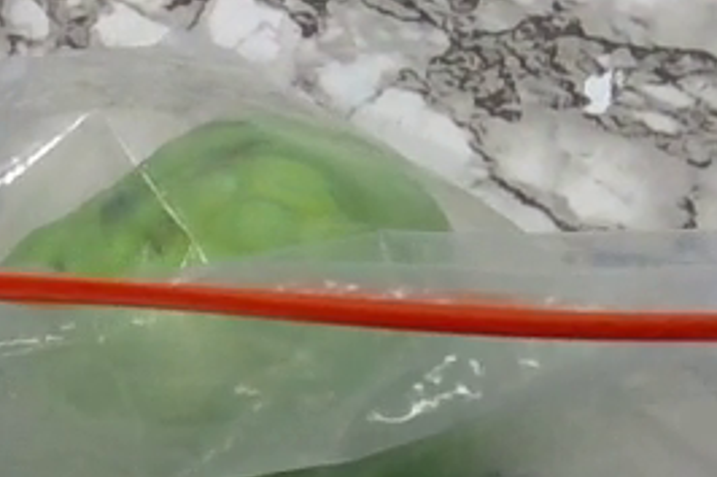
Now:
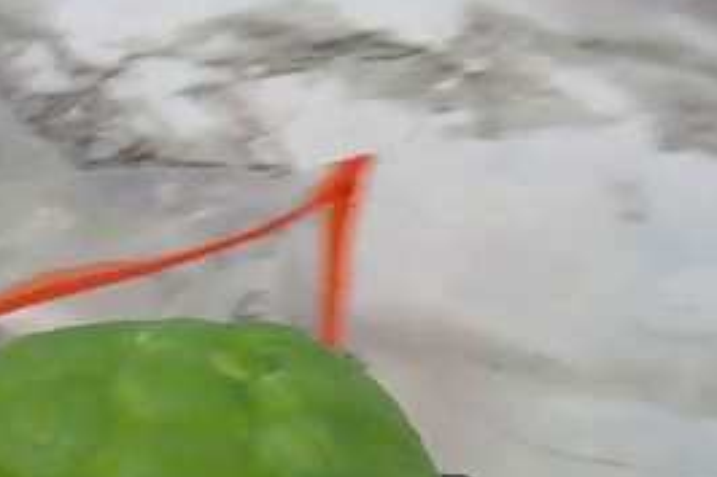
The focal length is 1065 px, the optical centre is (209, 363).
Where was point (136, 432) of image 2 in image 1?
moved
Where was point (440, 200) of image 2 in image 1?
out of view
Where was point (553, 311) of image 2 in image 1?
out of view
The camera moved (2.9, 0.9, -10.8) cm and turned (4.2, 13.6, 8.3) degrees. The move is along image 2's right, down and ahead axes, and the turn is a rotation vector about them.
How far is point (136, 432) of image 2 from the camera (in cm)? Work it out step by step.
Same point in image 1: it moved, so can't triangulate
Depth ~ 10.6 cm
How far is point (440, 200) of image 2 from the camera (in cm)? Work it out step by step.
Same point in image 1: out of view, so can't triangulate
Depth ~ 28.3 cm
